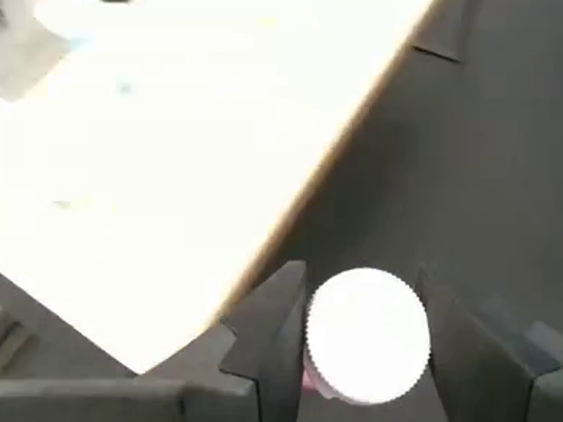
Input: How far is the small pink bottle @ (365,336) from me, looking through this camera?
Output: 8.2 centimeters
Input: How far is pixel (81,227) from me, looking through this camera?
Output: 25.3 centimeters
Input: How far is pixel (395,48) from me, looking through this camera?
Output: 26.9 centimeters
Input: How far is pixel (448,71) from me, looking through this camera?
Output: 43.8 centimeters
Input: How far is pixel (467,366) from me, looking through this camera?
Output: 7.9 centimeters
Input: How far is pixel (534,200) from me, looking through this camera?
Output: 36.1 centimeters
